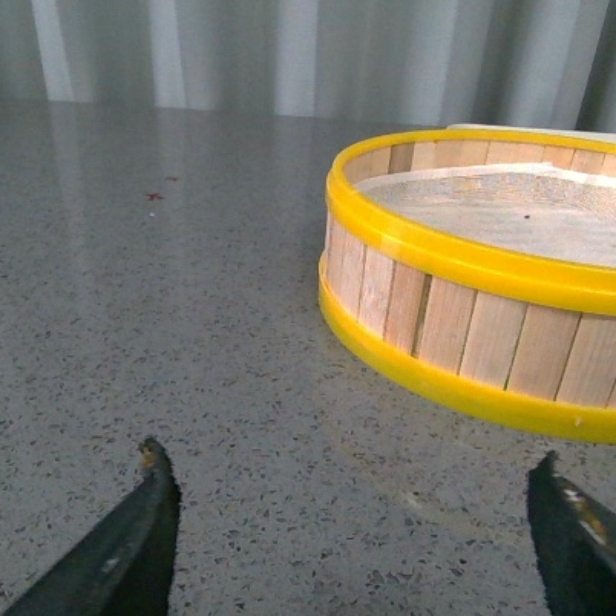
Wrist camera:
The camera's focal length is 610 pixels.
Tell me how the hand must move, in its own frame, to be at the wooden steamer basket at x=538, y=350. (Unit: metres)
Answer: 0.079 meters right, 0.037 meters down, 0.112 meters forward.
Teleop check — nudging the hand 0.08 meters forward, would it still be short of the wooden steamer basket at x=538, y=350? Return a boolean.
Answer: True
